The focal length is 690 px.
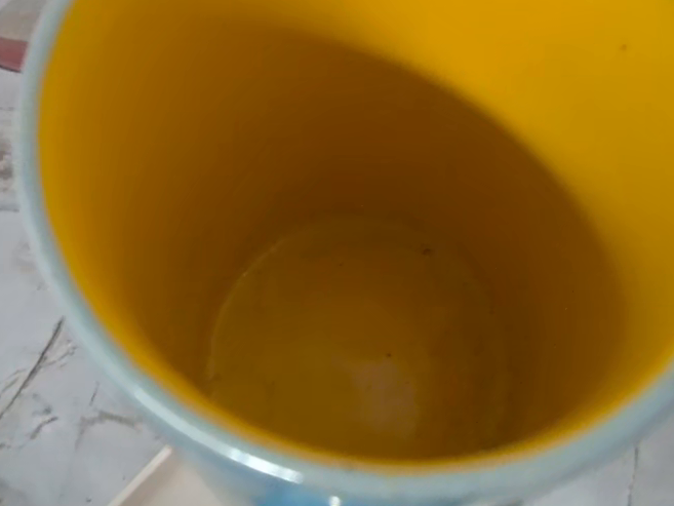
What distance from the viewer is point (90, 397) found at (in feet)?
0.837

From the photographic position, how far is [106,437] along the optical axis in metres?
0.250

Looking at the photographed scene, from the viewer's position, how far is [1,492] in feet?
0.821

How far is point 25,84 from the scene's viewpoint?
0.076 metres

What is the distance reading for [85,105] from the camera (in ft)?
0.280

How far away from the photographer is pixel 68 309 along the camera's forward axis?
0.067 m

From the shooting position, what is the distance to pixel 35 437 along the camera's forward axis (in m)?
0.254

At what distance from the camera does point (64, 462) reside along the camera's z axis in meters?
0.250
